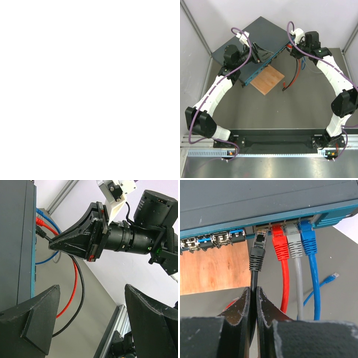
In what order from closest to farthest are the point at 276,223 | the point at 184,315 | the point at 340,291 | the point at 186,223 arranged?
the point at 186,223
the point at 276,223
the point at 184,315
the point at 340,291

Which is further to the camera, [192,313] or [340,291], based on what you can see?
[340,291]

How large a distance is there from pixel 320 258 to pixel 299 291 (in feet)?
1.040

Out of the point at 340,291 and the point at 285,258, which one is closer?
the point at 285,258

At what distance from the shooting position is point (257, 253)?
13.5 cm

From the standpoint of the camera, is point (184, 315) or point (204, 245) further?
point (184, 315)

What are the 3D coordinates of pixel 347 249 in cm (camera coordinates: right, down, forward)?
(23.4, -5.8, 45.1)

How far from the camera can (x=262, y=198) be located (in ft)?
0.394

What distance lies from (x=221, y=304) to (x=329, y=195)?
36.2cm

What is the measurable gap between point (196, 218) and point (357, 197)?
13.4cm

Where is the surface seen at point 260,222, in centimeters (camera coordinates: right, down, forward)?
(-0.8, -3.8, 11.9)

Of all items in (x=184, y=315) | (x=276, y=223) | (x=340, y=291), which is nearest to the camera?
(x=276, y=223)

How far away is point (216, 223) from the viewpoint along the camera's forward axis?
0.379ft

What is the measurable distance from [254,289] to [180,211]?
0.301 feet

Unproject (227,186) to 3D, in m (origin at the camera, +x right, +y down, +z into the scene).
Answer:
(-0.035, -0.069, 0.120)

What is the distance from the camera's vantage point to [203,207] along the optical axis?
0.116m

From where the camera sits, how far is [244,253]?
41.6 cm

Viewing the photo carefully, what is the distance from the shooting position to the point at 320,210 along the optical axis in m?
0.123

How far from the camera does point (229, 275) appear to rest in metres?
0.401

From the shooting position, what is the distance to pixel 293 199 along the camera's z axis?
121 mm

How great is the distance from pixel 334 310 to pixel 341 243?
0.658 feet

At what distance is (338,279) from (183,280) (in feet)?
1.442

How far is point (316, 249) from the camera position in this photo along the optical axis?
14.4cm
